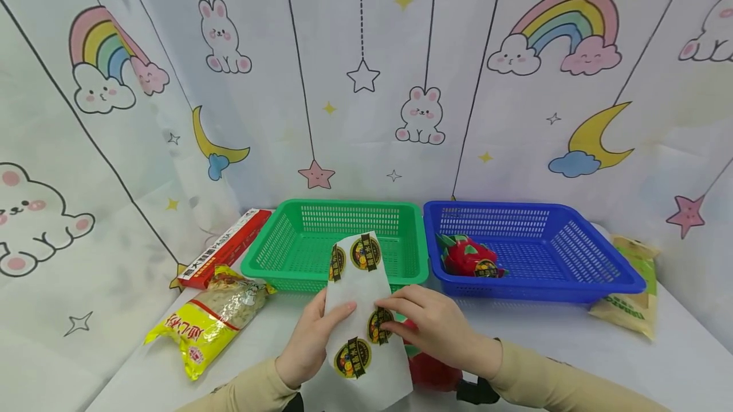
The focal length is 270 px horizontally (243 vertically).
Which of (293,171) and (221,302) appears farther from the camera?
(293,171)

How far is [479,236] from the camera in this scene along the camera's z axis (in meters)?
0.687

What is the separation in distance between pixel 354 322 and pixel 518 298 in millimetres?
394

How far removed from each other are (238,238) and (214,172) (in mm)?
199

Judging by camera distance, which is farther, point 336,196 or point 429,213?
point 336,196

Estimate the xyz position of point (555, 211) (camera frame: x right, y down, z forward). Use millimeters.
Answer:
(454, 15, 640)

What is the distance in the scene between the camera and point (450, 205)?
683 millimetres

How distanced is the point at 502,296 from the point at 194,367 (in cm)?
56.8

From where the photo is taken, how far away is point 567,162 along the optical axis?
64.1 centimetres

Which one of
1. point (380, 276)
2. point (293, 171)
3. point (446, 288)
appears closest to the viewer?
point (380, 276)

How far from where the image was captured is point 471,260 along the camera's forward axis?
0.508 m

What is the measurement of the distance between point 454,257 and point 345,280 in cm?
28.7

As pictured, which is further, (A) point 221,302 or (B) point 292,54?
(B) point 292,54

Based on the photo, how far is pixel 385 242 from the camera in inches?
26.98

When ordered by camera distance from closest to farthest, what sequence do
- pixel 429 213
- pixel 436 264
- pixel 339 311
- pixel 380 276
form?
pixel 339 311, pixel 380 276, pixel 436 264, pixel 429 213

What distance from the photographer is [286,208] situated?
661 mm

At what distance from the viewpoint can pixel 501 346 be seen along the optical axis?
0.309 m

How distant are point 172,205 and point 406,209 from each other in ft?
1.622

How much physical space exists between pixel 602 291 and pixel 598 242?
106mm

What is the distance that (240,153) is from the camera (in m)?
0.729

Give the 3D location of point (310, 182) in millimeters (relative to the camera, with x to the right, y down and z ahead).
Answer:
(-152, -72, 756)

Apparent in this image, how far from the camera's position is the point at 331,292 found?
34.0 cm

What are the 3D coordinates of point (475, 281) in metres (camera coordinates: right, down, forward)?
(0.215, 0.163, 0.521)
